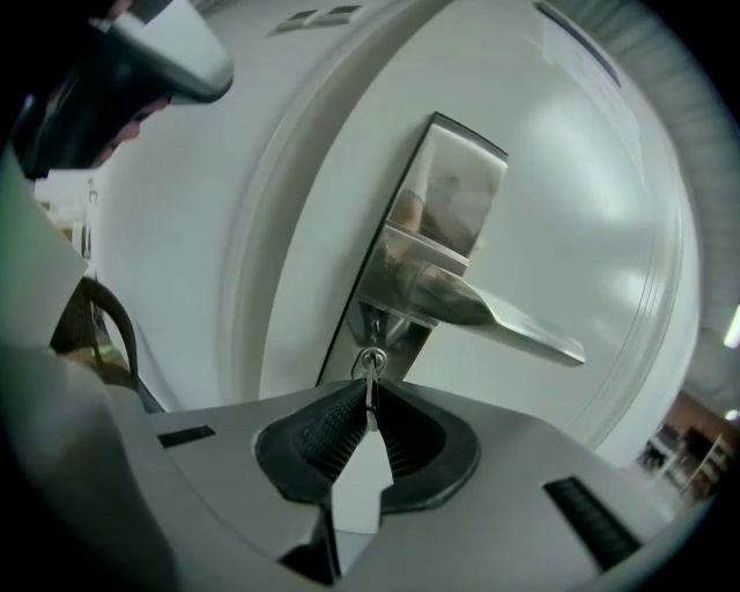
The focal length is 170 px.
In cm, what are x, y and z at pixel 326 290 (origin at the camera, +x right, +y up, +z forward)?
(-3.7, 0.4, 13.6)

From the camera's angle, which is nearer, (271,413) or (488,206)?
(271,413)

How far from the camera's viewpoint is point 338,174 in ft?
0.38

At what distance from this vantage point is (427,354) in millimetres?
148

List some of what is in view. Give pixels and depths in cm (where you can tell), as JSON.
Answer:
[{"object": "lever handle", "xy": [510, 322]}, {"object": "key", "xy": [370, 367], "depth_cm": 13.6}, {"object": "door", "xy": [600, 174]}]

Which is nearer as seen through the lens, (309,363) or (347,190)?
(347,190)

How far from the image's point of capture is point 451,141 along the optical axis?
0.332ft

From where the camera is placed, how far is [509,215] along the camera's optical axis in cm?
11.9

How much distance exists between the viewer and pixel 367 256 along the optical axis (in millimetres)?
127

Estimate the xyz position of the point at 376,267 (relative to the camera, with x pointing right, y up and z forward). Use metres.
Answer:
(0.002, 0.021, 0.125)

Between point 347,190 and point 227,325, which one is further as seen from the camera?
point 227,325

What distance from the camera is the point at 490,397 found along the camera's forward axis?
0.16m

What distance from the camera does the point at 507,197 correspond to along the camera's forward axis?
0.12m

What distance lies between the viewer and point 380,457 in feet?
0.61

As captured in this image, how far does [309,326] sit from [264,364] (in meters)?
0.07

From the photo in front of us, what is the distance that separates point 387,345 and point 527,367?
165mm

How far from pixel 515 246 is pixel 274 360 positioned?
0.25 metres
